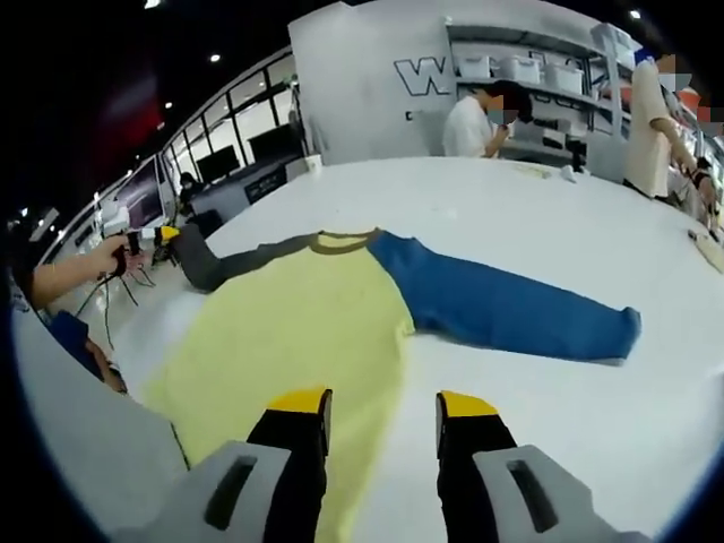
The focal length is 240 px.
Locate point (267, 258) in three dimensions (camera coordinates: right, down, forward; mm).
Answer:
(-197, -46, 428)

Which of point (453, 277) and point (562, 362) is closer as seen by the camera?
point (562, 362)

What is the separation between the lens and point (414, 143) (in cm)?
228.0

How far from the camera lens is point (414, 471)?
0.140m

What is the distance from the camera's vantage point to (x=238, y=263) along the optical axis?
445 millimetres

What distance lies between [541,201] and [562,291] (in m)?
0.354

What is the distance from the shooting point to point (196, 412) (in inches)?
7.69

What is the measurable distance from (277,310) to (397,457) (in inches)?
9.44

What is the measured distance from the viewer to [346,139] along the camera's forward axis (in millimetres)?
2500

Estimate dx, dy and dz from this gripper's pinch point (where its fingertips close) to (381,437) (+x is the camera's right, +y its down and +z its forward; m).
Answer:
(-0.002, 0.072, 0.040)

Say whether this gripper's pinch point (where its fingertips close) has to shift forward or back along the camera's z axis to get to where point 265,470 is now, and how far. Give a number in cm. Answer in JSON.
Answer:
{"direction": "back", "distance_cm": 8.1}

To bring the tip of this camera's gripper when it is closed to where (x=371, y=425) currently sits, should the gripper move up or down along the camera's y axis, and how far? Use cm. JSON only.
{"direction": "down", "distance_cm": 6.6}

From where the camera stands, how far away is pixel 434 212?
472 millimetres

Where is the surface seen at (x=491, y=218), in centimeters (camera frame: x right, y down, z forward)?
(23.9, -12.6, 42.0)

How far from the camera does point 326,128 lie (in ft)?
8.073

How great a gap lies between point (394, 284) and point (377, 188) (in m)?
0.454

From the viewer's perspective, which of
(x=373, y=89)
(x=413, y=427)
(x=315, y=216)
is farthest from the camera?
(x=373, y=89)

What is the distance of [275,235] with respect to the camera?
0.521 metres

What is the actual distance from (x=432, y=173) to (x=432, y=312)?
616mm

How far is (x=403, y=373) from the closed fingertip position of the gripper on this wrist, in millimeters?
92

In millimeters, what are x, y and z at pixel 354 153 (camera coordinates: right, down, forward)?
(-193, -1555, 2585)

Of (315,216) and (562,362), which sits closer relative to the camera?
(562,362)

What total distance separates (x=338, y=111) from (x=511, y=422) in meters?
3.062

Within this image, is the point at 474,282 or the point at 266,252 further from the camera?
the point at 266,252

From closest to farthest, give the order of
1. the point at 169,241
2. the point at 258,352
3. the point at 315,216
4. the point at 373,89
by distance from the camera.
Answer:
the point at 258,352 < the point at 169,241 < the point at 315,216 < the point at 373,89

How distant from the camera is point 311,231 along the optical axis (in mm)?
497

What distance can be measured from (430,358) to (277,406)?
0.171 m
